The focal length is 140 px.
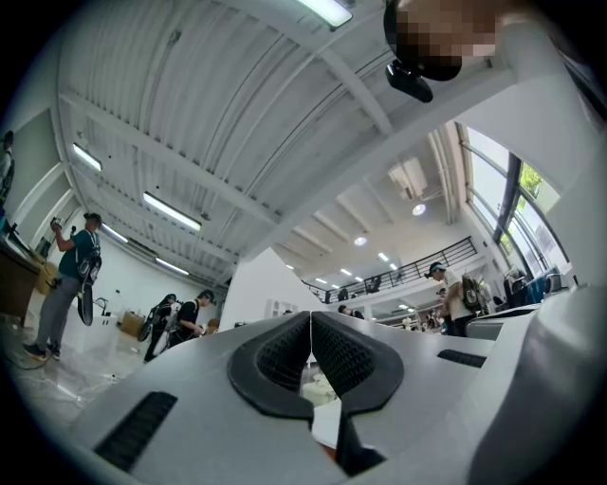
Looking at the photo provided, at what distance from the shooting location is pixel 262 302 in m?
3.55

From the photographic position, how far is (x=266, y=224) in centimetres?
245.2

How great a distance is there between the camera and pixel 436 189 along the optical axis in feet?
14.30

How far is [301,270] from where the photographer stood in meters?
9.81

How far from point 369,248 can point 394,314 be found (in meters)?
4.14

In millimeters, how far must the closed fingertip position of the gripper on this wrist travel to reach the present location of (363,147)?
1772

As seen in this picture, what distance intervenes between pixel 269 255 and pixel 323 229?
149.48 inches

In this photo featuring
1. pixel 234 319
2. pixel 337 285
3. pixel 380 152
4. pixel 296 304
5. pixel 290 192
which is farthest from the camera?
pixel 337 285

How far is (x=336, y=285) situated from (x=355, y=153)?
833.0 cm

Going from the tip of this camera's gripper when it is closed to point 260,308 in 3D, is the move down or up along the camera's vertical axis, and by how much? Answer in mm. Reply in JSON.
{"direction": "down", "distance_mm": 1684}

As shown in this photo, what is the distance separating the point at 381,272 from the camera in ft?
21.22

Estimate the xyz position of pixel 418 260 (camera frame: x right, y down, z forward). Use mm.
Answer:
(4814, 798, 5296)

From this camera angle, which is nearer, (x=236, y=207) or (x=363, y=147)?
(x=363, y=147)

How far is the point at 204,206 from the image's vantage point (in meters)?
2.13

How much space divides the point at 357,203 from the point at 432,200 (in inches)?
148.79

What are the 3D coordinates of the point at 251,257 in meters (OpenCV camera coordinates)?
(-1.194, 0.333, 2.946)

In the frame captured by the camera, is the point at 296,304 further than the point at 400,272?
No

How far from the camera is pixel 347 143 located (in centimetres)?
139.8

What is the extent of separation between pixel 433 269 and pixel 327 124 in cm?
206.4

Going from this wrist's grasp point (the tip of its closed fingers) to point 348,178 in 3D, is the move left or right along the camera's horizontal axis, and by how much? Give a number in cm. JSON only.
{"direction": "right", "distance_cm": 44.8}

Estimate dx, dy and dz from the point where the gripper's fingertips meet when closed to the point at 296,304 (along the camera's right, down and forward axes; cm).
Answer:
(-37.4, 200.6, 434.1)

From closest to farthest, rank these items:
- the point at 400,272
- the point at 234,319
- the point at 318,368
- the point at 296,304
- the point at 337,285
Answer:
the point at 234,319
the point at 318,368
the point at 296,304
the point at 400,272
the point at 337,285

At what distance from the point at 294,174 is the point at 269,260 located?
10.936 feet

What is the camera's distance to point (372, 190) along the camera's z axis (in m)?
5.43

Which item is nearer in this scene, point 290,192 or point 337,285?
point 290,192

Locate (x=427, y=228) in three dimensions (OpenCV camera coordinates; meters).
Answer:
(5.462, -0.593, 5.435)

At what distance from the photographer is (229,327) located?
2314 mm
